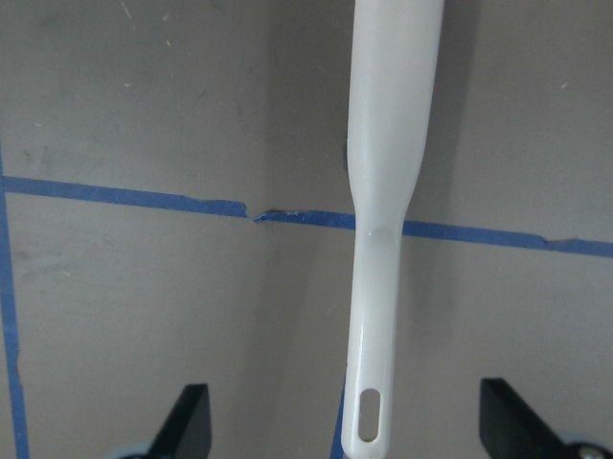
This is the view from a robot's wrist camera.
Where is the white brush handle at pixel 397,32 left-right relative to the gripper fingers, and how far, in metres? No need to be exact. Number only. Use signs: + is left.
-0.03
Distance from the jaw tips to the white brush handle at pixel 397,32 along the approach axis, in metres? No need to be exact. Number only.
0.05
